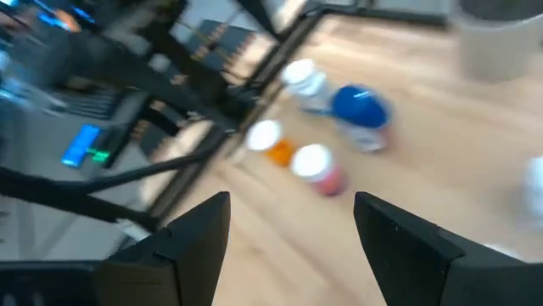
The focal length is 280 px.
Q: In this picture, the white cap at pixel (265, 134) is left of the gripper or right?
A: left
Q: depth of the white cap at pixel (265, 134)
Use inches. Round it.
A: 15 inches
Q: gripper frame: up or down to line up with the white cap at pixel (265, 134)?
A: down
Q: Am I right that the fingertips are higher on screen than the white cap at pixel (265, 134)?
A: no
